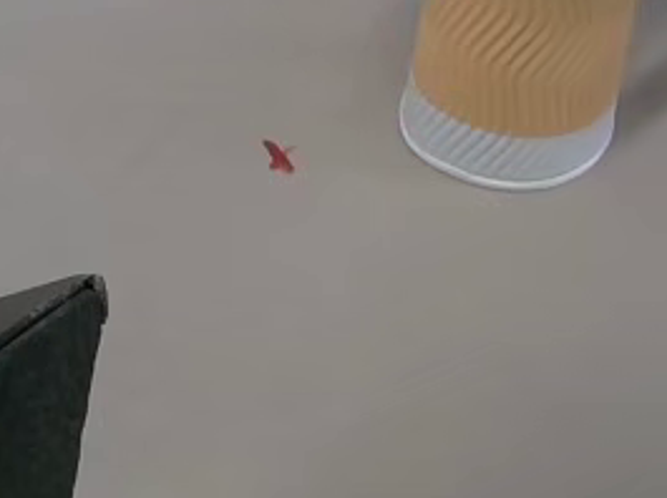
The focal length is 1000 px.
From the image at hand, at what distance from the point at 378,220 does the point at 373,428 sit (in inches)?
2.92

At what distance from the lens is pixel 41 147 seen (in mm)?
315

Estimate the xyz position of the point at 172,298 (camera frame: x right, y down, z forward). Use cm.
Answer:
(-4.4, 1.4, 27.5)

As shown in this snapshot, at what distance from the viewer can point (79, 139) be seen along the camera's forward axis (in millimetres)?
318

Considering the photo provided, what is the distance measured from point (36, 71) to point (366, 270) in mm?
142

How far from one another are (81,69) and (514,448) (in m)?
0.199

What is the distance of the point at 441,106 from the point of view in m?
0.310

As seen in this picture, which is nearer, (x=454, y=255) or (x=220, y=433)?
(x=220, y=433)

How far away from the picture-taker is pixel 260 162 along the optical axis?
31.4 cm

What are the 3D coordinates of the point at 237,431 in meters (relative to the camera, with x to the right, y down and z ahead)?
(-0.024, 0.045, 0.246)

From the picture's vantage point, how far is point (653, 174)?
12.40 inches

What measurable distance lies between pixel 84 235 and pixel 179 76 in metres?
0.079

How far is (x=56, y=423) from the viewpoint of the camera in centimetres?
8.7

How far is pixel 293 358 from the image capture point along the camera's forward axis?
0.262 meters

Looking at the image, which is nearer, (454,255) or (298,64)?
(454,255)

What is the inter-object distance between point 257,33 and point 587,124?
0.125m

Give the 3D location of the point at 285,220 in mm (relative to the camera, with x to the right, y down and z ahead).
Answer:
(-14, -9, 297)

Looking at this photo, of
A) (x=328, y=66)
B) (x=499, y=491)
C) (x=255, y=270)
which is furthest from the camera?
(x=328, y=66)

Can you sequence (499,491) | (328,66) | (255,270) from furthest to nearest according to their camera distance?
1. (328,66)
2. (255,270)
3. (499,491)

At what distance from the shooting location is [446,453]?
0.800 ft

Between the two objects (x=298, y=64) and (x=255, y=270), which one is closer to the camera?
(x=255, y=270)

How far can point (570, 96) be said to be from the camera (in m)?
0.299

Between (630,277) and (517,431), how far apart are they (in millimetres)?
66
